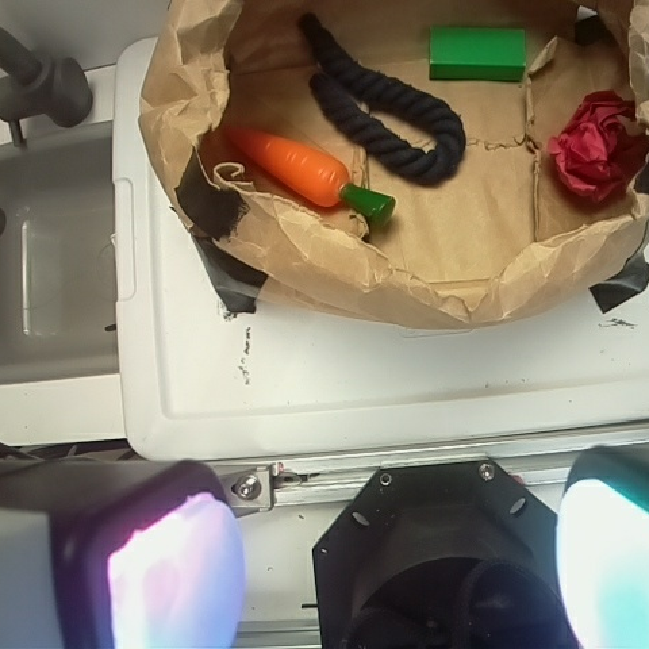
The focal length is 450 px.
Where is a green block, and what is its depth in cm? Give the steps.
Pixel: (465, 53)
Opposite edges: (430, 53), (524, 55)
Apparent size = sqrt((524 - 430)^2 + (55 - 53)^2) = 94 px
Physical size: about 6.2 cm
Depth = focal length * physical size / apparent size = 450 * 6.2 / 94 = 29.7 cm
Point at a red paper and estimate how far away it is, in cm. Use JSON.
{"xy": [598, 156], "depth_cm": 24.3}
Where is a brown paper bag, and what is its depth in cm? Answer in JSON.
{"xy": [490, 246], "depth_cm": 28.1}
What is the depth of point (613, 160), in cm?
25.4
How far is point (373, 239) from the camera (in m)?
0.28
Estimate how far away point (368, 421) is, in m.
0.28
